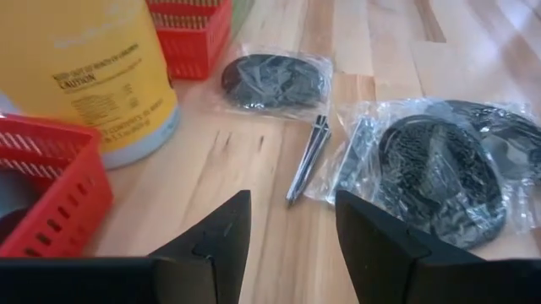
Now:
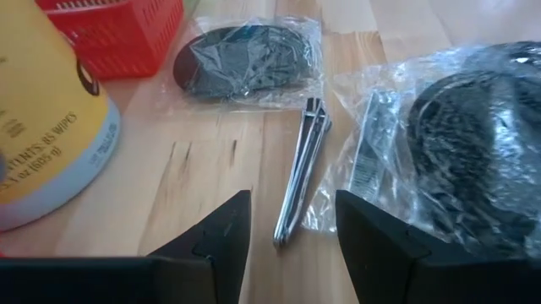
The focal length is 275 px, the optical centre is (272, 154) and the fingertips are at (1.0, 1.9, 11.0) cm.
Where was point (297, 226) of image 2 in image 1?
[301, 193]
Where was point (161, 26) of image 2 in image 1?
[216, 45]
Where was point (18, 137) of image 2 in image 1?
[133, 108]
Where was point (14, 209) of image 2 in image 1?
[114, 155]
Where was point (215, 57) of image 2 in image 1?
[255, 76]
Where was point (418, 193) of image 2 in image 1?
[379, 184]
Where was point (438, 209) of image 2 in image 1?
[389, 194]
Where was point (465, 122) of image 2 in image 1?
[414, 145]
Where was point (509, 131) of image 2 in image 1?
[439, 154]
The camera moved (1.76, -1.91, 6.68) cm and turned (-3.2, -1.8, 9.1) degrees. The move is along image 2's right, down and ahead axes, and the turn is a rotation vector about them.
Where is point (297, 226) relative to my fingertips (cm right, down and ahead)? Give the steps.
Same point in image 1: (301, 193)
Lens distortion: small
Corrected for the turn = (301, 193) rotated by (3.2, 1.8, -9.1) degrees = (314, 172)
Shift in y = 172 - 226 = -54 px
Pixels from centre = 172 - 154 = 18 px
Depth = (focal length * move down - pixels from centre * move ahead) / shift = (275 * (-1.91) - 18 * 6.68) / (-54) = (-525.25 - 120.24) / (-54) = -645.49 / (-54) = 12.0 cm
Right of the camera = (x - centre x) * depth / focal length = (297 - 272) * 12.0 / 275 = 1.1 cm
Down from the camera = (y - centre y) * depth / focal length = (226 - 154) * 12.0 / 275 = 3.1 cm
Offset = (right, down, depth) - fingertips = (1.1, 3.1, 12.0) - (1.0, 1.9, 11.0) = (0.1, 1.2, 1.0) cm
Between the fingers? maybe
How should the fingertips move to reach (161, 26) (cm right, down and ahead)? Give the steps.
Same point in image 1: (216, 45)
Lens distortion: small
Corrected for the turn = (216, 45) rotated by (3.2, 1.8, -9.1) degrees = (206, 38)
Shift in x = 206 - 161 = 45 px
Pixels from centre = 206 - 272 = -66 px
Depth = (focal length * move right - pixels from centre * move ahead) / shift = (275 * 1.76 - (-66) * 6.68) / 45 = (484 - (-440.88)) / 45 = 924.88 / 45 = 20.6 cm
Right of the camera = (x - centre x) * depth / focal length = (161 - 272) * 20.6 / 275 = -8.3 cm
Down from the camera = (y - centre y) * depth / focal length = (26 - 154) * 20.6 / 275 = -9.6 cm
Offset = (right, down, depth) - fingertips = (-8.3, -9.6, 20.6) - (1.0, 1.9, 11.0) = (-9.3, -11.5, 9.6) cm
Between the fingers? no
